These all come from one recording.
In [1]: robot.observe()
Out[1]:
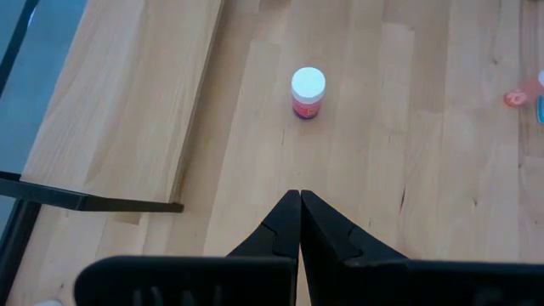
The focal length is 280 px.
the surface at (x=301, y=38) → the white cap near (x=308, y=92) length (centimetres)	14.6
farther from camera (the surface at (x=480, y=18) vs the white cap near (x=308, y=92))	surface at (x=480, y=18)
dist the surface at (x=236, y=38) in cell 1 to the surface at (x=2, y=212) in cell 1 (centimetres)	40.7
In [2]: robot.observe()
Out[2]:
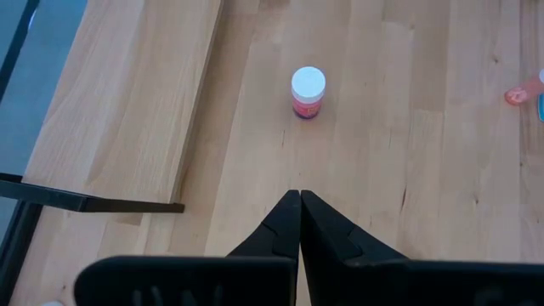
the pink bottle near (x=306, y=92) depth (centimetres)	31.4
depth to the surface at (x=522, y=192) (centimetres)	33.8
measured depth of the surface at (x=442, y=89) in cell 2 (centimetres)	37.8
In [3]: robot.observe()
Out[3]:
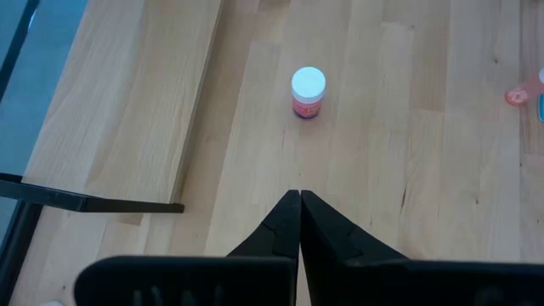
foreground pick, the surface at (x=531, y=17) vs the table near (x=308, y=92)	table near (x=308, y=92)
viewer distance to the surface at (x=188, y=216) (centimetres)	36.7
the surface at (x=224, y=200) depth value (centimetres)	36.9
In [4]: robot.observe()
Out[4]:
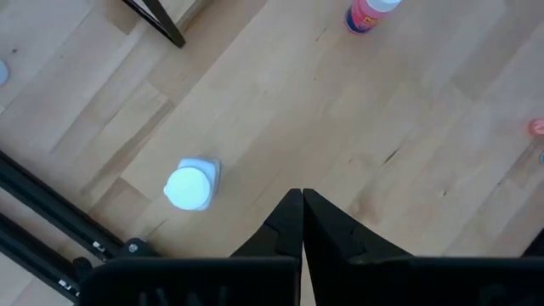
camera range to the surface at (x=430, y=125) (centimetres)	35.3
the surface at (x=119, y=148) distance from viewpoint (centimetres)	32.2
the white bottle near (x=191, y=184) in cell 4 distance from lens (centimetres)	24.7
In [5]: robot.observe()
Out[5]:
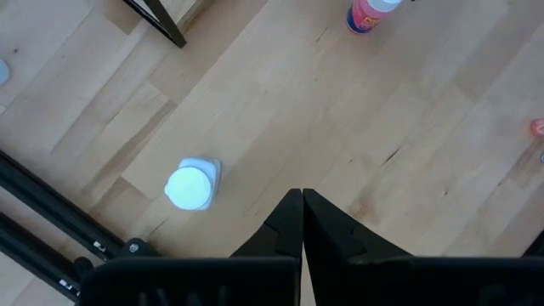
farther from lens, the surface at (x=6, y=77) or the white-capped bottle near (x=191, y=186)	surface at (x=6, y=77)
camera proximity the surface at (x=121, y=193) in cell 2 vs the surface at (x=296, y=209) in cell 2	surface at (x=296, y=209) in cell 2
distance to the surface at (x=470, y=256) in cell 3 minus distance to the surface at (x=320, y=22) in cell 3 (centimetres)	-9.3
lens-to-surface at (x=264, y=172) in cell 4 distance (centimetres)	33.8
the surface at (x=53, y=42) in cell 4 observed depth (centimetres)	30.9
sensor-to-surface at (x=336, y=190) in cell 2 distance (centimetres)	35.8
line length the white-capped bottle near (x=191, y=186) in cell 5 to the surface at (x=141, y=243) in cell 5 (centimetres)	11.8
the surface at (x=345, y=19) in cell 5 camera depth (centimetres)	33.7
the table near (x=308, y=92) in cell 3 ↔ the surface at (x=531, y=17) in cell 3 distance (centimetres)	36.2
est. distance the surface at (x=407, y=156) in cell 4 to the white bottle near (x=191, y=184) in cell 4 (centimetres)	26.8
